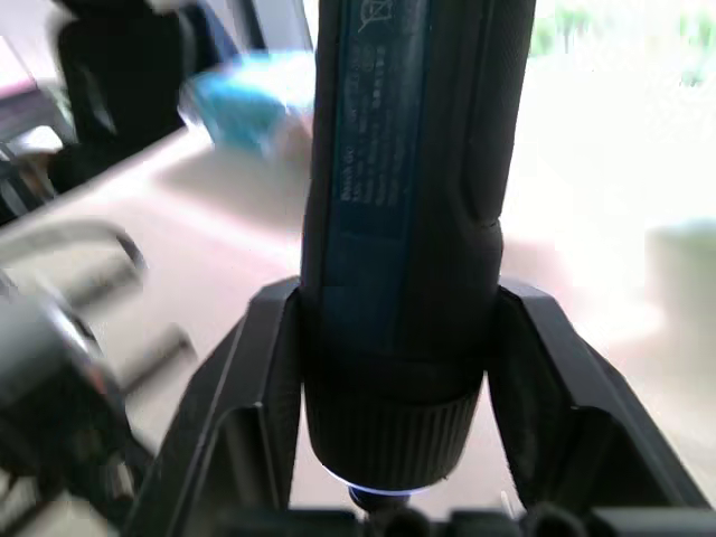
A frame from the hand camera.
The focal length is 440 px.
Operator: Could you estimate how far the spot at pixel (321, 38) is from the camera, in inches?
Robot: The depth of the spot at pixel (321, 38) is 2.8 in.
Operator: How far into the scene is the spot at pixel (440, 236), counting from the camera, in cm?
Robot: From the viewpoint of this photo, the spot at pixel (440, 236) is 6.9 cm away.
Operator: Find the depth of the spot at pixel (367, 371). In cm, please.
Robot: From where the picture was taken, the spot at pixel (367, 371) is about 7.7 cm away.
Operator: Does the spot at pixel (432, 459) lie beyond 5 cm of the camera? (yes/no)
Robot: yes
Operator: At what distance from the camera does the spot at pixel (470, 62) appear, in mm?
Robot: Seen from the camera, the spot at pixel (470, 62) lies at a depth of 63 mm.
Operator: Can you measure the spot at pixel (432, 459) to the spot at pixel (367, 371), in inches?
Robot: In the real scene, the spot at pixel (432, 459) and the spot at pixel (367, 371) are separated by 1.0 in, point to point.
